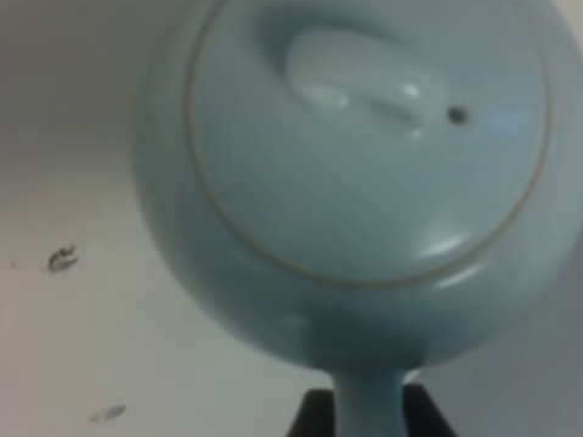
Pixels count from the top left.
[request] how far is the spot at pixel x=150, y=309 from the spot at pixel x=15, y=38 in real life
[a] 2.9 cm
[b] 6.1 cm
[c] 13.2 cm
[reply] c
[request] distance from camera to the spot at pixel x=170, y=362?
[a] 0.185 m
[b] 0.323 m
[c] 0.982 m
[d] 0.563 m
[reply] b
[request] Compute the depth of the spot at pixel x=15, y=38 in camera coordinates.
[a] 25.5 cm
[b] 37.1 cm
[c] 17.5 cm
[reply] c
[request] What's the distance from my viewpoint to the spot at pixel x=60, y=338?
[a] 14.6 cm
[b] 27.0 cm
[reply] b
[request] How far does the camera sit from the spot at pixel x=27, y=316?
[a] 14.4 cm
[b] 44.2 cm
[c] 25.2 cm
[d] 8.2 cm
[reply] c
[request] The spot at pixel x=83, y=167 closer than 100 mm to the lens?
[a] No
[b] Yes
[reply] a
